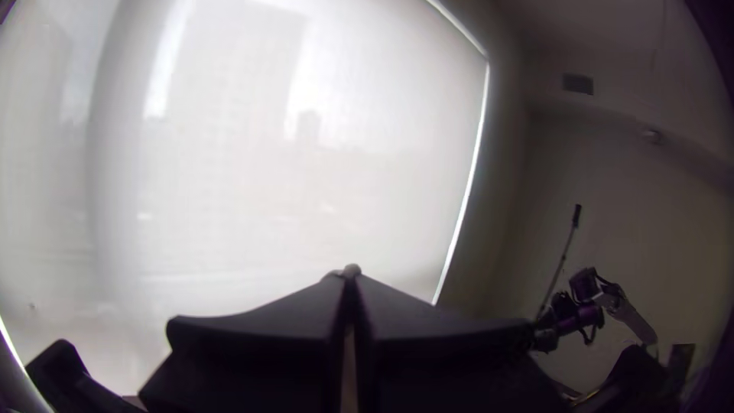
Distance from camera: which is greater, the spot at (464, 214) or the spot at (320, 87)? the spot at (464, 214)
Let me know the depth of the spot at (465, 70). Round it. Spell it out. ninety-four centimetres
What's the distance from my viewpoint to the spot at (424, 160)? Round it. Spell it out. ninety-two centimetres
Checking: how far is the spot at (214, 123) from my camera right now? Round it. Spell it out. forty-eight centimetres
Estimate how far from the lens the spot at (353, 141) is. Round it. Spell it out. seventy-one centimetres
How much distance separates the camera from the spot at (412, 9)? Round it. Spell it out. sixty-nine centimetres
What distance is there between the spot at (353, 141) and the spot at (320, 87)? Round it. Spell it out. eighteen centimetres
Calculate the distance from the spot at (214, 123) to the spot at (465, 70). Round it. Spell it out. one hundred centimetres
